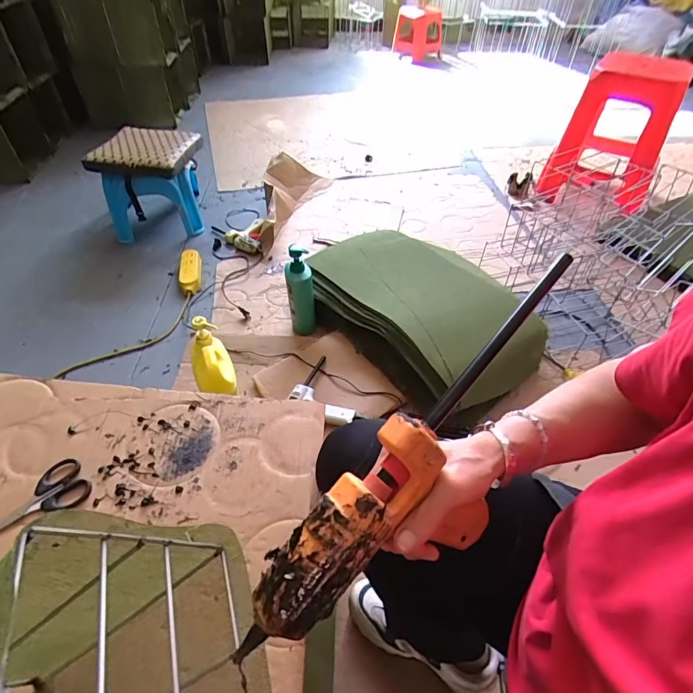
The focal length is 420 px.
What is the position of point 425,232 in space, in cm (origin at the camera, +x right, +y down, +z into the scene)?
(28.7, -41.4, 154.0)

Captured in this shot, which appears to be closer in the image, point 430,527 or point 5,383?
point 430,527

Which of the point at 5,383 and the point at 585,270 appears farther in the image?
the point at 585,270

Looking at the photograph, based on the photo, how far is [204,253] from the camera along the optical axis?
4.594ft

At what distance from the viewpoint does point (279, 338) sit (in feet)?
3.660

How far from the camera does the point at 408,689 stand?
2.121 ft

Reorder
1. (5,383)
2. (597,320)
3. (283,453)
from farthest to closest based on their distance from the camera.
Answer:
(597,320)
(5,383)
(283,453)

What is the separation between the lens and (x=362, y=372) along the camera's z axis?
103.4 cm

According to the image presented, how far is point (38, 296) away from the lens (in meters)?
1.192

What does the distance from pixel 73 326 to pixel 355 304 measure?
0.783 metres

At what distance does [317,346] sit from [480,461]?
0.788 meters

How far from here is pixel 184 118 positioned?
7.004ft

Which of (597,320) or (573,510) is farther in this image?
(597,320)

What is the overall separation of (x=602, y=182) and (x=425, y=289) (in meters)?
0.848

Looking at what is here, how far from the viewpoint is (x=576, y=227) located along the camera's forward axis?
1314mm

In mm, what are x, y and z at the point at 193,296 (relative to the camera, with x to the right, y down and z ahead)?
(-457, -150, 1265)

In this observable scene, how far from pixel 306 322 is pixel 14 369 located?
744 millimetres

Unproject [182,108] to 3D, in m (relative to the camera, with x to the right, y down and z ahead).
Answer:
(-0.830, -1.204, 2.145)

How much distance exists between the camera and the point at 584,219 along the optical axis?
1307 millimetres

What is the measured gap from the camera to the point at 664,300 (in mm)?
1063

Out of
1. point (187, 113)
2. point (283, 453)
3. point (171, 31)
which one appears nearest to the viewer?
point (283, 453)

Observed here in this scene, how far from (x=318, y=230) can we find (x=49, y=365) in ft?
2.993

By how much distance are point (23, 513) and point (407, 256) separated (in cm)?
96.2
